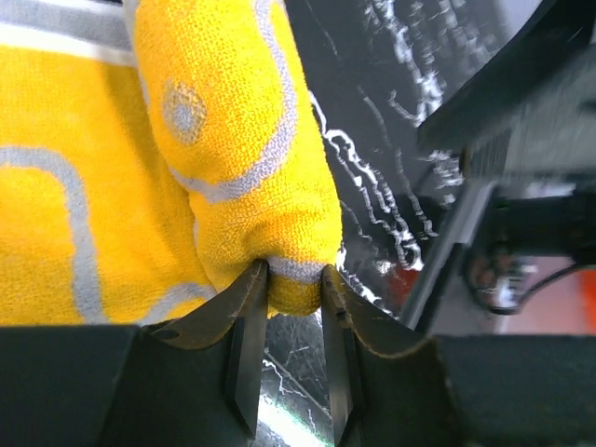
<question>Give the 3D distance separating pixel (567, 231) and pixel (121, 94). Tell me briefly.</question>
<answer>Close to 0.380 metres.</answer>
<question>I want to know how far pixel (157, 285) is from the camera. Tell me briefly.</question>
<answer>Roughly 0.156 metres from the viewpoint.</answer>
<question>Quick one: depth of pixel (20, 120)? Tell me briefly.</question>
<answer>Somewhere near 0.127 metres.</answer>
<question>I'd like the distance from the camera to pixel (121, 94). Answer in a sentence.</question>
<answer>The camera is 0.149 metres from pixel (121, 94).</answer>
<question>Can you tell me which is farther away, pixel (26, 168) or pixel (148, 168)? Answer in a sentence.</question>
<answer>Pixel (148, 168) is further away.</answer>
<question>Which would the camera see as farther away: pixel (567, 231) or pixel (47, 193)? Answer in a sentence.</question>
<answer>My answer is pixel (567, 231).</answer>
